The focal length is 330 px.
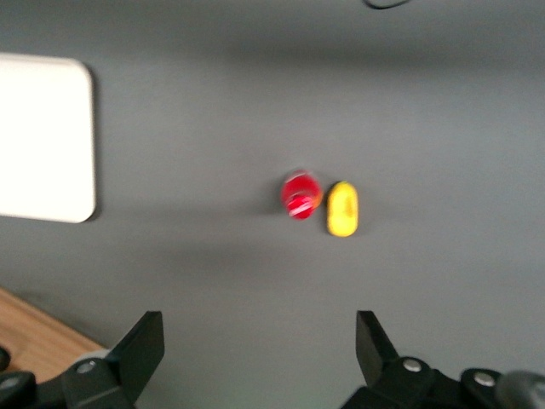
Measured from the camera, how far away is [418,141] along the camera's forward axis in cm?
50.8

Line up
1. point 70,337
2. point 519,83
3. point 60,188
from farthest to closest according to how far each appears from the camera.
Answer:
point 70,337, point 60,188, point 519,83

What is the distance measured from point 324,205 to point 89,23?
466mm

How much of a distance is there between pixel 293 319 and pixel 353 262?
149 millimetres

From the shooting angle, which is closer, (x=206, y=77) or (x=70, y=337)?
(x=206, y=77)

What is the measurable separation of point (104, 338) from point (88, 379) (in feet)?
2.05

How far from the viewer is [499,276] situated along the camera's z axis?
0.54 metres

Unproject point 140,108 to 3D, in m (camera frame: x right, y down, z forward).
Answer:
(-0.218, -0.155, 0.525)

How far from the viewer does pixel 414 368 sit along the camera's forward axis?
9.3 centimetres

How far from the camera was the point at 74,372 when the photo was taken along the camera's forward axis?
9.5 cm

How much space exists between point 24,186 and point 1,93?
0.15 m

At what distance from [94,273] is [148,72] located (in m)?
0.36

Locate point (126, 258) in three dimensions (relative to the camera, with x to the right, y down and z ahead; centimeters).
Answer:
(-26.6, 9.5, 57.9)

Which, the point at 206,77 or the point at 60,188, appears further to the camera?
the point at 60,188

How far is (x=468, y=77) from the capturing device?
0.48 metres

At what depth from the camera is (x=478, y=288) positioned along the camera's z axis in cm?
54.9

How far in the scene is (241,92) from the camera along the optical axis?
1.674 feet

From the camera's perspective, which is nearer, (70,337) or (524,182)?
(524,182)

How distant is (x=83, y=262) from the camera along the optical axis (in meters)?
0.59

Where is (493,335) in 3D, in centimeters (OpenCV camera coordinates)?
(37.7, 22.7, 56.5)

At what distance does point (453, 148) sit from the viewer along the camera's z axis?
19.96 inches

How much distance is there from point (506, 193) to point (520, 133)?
0.309 ft

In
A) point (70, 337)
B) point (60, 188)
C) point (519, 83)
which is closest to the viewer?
point (519, 83)
